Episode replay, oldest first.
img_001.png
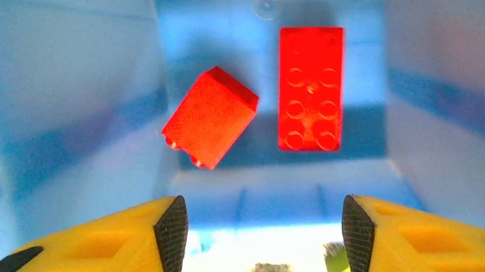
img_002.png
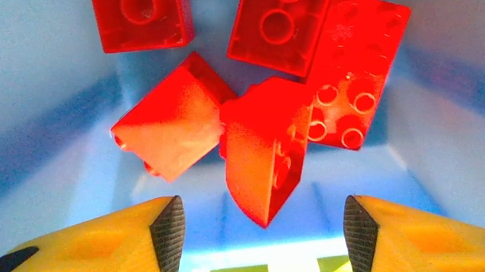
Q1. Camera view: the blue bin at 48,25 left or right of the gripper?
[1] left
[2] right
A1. [1]

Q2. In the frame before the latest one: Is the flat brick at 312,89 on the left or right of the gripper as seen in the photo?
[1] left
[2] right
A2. [2]

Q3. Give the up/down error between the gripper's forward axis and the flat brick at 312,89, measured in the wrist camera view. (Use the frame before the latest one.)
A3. up by 0.8 cm

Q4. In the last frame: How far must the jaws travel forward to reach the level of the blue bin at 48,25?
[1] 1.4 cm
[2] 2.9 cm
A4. [2]

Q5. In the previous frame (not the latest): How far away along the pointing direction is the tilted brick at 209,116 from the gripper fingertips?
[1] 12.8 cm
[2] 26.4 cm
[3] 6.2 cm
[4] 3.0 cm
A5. [3]

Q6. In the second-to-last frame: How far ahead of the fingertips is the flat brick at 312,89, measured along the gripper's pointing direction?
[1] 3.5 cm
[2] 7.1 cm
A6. [2]

